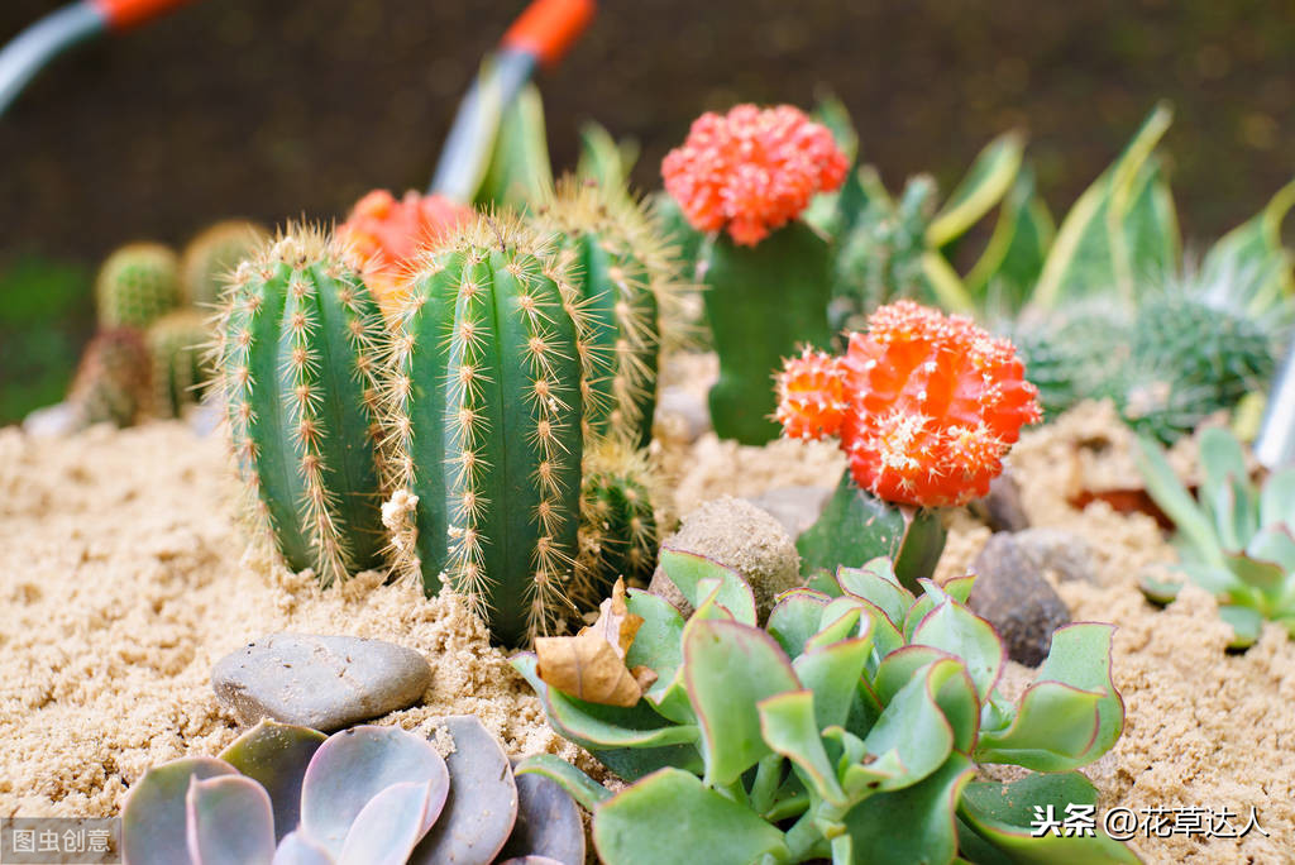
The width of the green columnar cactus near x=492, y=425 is 0.043 m.
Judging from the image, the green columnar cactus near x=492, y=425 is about 0.090 m long.
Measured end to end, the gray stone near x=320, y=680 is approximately 0.045 m.
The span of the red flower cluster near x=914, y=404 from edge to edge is 0.057 m.
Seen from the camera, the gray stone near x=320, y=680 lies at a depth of 0.313 m.
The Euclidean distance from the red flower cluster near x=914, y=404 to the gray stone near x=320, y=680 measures 0.139 m.
